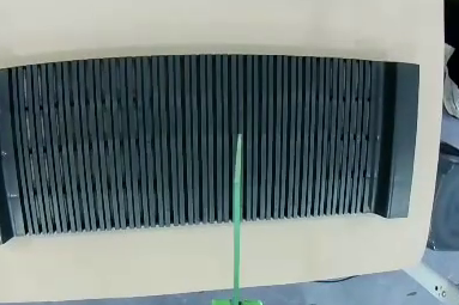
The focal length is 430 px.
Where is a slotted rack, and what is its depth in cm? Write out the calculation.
Location: (109, 145)
Opposite edges: (186, 55), (197, 224)
Span in pixels = sqrt((197 - 186)**2 + (224 - 55)**2) = 169 px
True span ~ 17.8 cm
Distance = focal length * true span / span in pixels = 430 * 17.8 / 169 = 45.3 cm
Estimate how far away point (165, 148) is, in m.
0.430
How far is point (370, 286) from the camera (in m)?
1.632
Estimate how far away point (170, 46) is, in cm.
41.8
